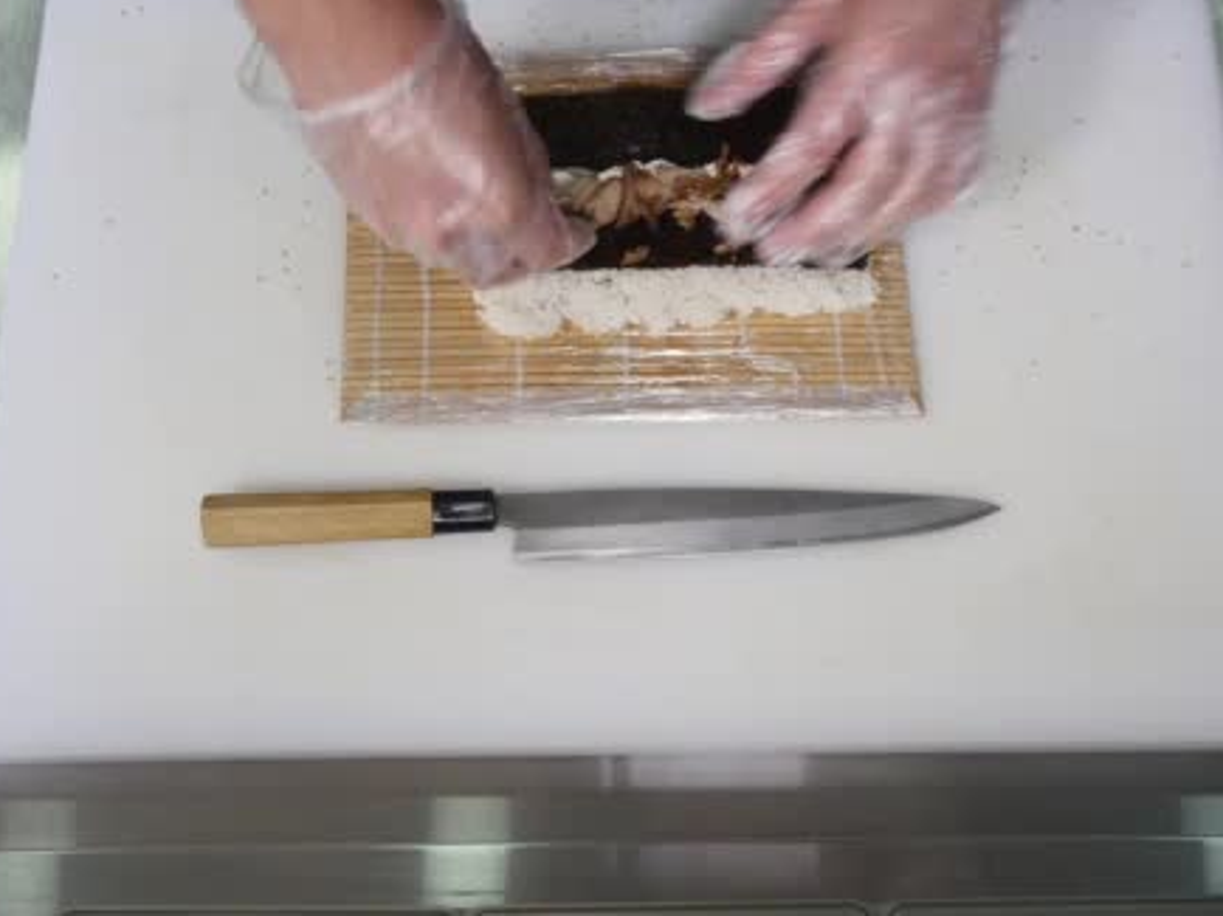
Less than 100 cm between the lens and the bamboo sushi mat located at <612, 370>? Yes.
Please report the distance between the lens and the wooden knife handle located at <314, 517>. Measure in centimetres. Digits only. 65.9
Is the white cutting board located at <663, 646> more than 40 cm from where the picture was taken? Yes.
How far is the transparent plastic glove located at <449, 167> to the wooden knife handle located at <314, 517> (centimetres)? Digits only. 17.0
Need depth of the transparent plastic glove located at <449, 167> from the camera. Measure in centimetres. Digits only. 61.0
